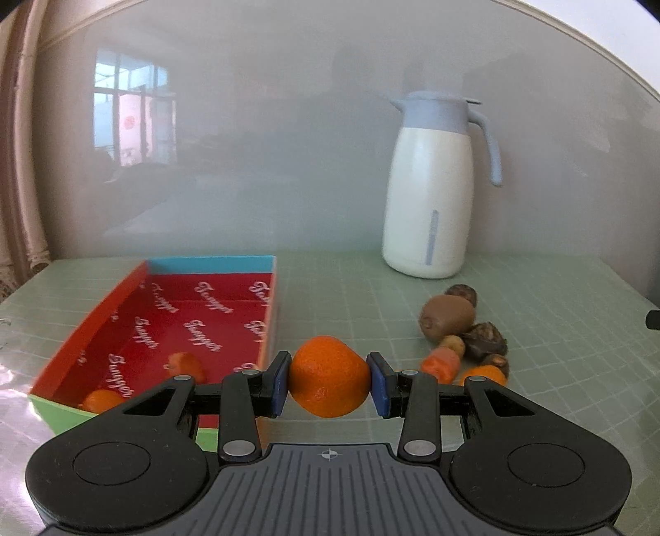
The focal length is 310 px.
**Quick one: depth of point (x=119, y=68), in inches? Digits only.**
14.4

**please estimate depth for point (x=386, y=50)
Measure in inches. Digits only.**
15.3

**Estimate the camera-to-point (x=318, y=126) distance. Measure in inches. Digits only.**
17.6

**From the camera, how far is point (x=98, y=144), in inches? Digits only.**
16.7

